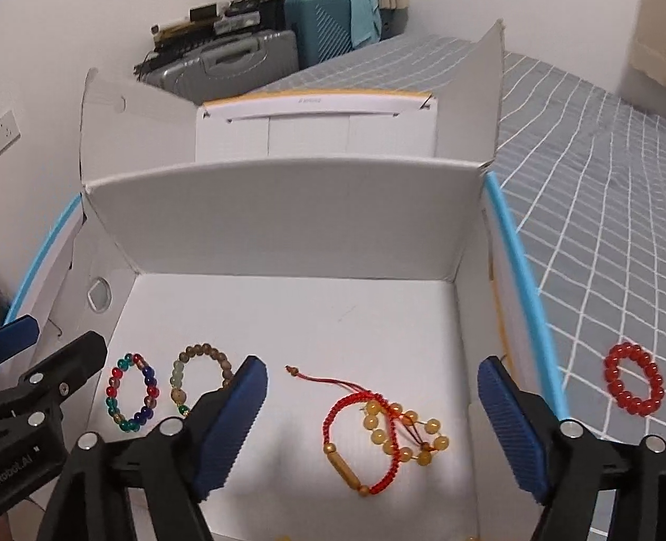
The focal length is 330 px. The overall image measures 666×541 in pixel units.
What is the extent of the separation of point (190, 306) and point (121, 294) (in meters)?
0.089

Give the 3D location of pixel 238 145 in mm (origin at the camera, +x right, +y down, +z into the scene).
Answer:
(-137, -175, 423)

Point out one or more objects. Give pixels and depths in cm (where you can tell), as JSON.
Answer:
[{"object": "red bead bracelet", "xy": [634, 387]}, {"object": "yellow bead bracelet", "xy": [414, 433]}, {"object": "gold tube bead", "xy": [344, 468], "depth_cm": 18.5}, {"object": "bed", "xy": [631, 188], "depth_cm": 39.7}, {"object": "open white cardboard box", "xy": [283, 209], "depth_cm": 23.3}]

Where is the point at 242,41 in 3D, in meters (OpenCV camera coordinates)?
(-0.273, -0.628, 0.714)

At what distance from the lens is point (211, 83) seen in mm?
693

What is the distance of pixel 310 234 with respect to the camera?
0.821 ft

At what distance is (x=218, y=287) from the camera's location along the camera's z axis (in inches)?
11.51

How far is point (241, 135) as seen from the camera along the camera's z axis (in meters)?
0.420

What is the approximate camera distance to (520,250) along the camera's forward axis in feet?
0.469

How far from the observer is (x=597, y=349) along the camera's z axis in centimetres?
21.2

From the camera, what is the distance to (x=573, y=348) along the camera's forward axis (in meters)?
0.217

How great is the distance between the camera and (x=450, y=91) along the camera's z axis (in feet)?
1.021

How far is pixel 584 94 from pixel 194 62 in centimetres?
107.6

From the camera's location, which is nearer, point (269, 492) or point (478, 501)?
point (478, 501)

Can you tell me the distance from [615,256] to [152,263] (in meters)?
0.530

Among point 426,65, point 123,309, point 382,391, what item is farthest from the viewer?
point 426,65

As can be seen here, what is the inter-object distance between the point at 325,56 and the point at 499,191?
3.187ft

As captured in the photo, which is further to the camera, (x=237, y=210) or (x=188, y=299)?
(x=188, y=299)
